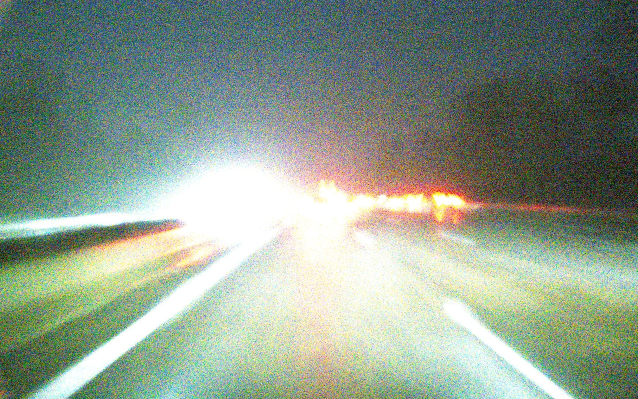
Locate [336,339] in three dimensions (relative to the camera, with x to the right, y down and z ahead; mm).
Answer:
(200, 1487, 6331)

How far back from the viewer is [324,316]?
757cm

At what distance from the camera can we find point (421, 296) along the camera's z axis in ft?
29.5

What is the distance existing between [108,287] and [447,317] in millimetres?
4993

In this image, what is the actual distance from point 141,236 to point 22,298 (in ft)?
15.3

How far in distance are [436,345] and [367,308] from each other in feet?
6.76

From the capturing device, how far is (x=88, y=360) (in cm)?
535

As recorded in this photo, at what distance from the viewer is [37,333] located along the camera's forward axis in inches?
254

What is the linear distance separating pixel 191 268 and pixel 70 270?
528 centimetres

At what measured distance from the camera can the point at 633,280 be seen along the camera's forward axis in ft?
35.2

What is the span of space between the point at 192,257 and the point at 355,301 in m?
6.86

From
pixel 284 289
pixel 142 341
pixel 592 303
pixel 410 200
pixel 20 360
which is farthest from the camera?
pixel 410 200

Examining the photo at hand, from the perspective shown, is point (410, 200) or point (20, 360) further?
point (410, 200)

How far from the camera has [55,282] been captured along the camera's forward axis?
7.33 metres

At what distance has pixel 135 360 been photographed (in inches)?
214

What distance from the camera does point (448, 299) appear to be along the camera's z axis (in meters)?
8.63

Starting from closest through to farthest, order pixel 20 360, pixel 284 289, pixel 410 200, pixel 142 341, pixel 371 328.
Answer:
1. pixel 20 360
2. pixel 142 341
3. pixel 371 328
4. pixel 284 289
5. pixel 410 200

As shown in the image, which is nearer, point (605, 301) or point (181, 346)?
point (181, 346)

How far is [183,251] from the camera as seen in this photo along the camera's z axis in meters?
13.9

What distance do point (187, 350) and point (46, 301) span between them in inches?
93.2

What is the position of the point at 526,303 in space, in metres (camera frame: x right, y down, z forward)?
(3.06, 1.46, 8.33)

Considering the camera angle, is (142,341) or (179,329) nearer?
(142,341)

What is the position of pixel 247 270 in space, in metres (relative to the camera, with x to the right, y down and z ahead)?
(-1.52, 1.43, 12.08)
